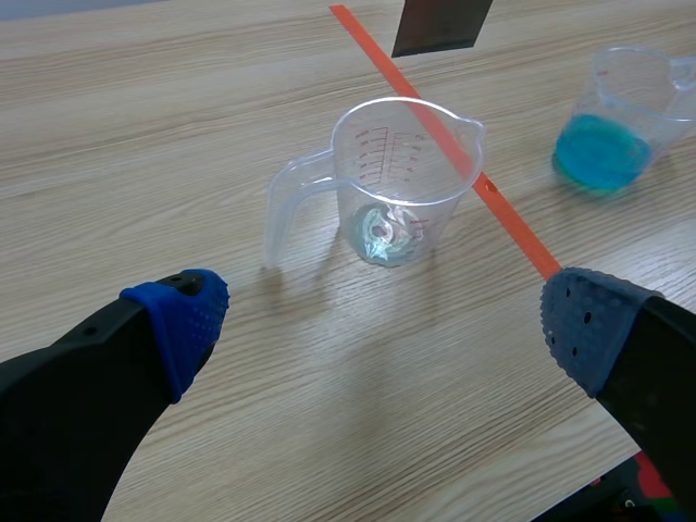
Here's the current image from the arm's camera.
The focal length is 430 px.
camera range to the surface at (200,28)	18.2 inches
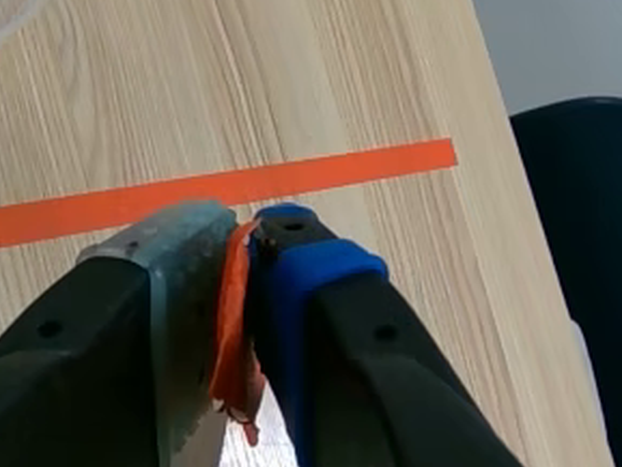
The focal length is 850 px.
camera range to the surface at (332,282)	4.1 inches
